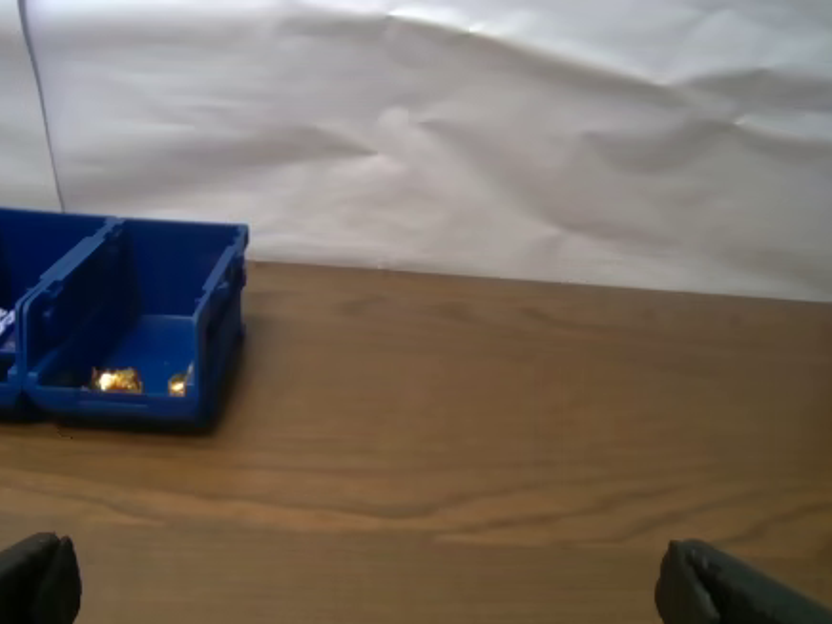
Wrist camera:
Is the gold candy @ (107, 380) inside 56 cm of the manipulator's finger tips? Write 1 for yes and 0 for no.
1

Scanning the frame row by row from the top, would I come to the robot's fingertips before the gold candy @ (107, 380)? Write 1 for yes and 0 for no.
0

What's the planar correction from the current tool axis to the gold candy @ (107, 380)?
left 16.8 cm, then down 12.3 cm

